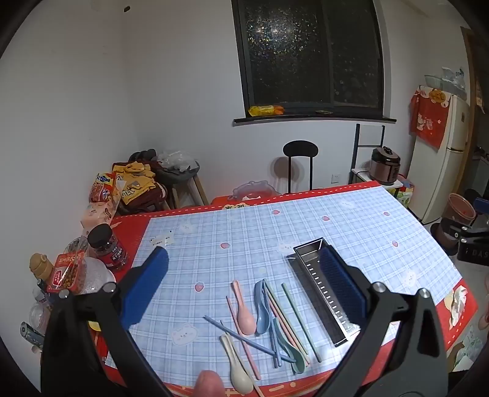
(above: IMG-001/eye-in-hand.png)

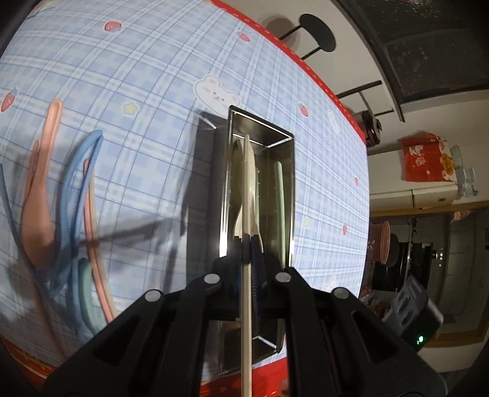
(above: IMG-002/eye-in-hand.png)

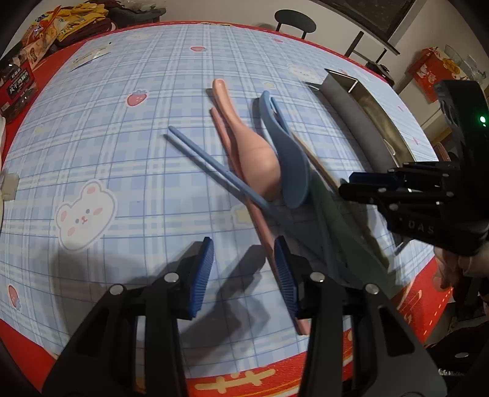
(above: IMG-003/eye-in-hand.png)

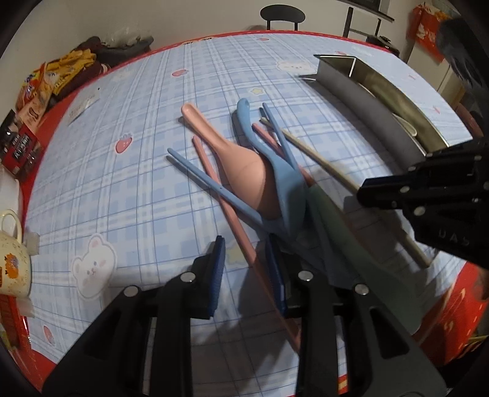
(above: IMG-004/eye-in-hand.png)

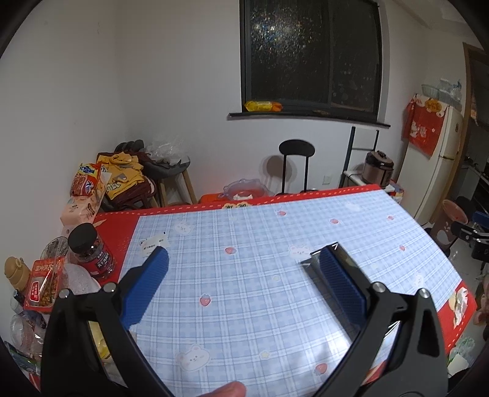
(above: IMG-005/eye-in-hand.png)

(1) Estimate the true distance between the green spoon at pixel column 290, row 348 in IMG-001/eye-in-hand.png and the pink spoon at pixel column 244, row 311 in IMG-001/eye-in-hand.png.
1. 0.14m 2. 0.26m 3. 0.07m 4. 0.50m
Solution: 1.
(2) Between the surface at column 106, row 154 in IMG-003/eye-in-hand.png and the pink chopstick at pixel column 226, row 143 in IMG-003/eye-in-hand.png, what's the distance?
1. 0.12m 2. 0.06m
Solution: 1.
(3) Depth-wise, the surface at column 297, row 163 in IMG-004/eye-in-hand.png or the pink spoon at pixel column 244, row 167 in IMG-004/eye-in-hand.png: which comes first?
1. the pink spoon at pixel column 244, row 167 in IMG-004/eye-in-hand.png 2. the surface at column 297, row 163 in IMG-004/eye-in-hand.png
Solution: 1.
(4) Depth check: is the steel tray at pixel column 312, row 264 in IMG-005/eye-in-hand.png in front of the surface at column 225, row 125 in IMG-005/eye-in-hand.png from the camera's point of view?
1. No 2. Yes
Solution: 2.
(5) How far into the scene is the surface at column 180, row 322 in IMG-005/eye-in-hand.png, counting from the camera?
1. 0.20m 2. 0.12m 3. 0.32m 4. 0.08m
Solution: 3.
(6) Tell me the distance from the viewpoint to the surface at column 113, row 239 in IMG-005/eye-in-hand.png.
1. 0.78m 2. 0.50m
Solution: 2.
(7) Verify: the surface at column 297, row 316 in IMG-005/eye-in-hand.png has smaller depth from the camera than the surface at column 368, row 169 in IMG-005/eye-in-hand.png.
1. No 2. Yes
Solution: 2.
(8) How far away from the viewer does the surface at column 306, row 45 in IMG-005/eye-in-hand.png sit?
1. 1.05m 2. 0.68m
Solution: 1.
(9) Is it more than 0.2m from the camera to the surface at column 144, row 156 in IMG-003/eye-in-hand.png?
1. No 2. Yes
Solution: 1.
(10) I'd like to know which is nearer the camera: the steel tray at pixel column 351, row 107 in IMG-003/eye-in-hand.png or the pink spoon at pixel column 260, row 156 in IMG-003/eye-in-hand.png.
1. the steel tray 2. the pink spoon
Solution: 2.
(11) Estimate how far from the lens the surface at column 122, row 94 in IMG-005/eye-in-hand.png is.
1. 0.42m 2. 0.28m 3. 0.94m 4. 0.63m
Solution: 3.
